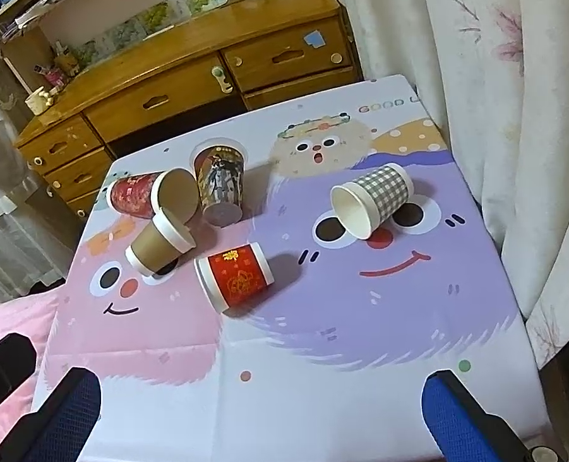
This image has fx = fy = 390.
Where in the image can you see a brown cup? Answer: x=159, y=244
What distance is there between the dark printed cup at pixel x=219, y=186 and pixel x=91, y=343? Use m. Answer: 0.372 meters
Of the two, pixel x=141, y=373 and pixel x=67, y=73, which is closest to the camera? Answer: pixel x=141, y=373
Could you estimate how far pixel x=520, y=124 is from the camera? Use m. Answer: 0.332 meters
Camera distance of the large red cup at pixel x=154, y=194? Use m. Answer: 0.706 meters
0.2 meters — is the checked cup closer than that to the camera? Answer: nope
